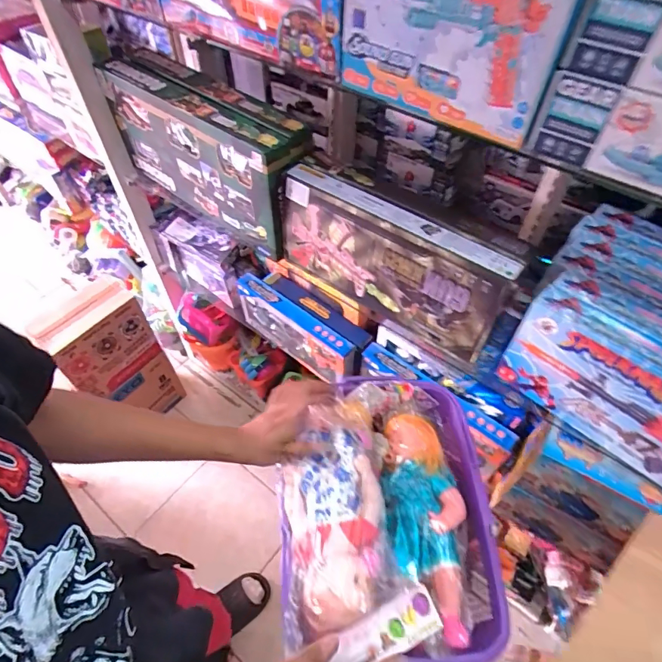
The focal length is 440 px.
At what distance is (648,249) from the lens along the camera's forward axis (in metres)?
0.69

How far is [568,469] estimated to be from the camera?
70.0 cm

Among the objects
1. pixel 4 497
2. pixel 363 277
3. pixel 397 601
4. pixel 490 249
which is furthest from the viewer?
pixel 363 277

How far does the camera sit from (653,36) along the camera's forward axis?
356 millimetres

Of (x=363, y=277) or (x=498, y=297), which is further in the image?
(x=363, y=277)

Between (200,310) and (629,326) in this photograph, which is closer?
(629,326)

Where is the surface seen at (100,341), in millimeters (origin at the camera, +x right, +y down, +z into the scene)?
(-653, 29, 1242)

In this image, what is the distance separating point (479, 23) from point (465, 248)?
30.7 cm

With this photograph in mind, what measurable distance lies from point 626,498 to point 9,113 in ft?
6.20

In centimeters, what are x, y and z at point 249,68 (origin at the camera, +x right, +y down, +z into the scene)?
(-20.1, -65.0, 108.7)

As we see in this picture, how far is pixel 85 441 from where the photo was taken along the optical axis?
20.07 inches

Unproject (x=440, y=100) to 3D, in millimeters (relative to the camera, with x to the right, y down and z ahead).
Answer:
(123, -258, 492)

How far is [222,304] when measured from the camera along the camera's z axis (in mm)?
1289

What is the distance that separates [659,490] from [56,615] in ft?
2.52

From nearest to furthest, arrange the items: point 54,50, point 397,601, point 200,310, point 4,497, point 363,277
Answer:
point 4,497 < point 397,601 < point 363,277 < point 54,50 < point 200,310

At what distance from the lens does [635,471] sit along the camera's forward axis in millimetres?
668

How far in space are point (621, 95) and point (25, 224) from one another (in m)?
2.47

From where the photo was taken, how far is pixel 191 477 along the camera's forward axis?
60.21 inches

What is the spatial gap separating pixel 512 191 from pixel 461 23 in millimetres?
520

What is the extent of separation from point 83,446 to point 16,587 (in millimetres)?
250

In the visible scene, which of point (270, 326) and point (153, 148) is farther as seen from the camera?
point (270, 326)

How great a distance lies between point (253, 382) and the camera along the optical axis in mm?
1518

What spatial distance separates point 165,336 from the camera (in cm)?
168.0
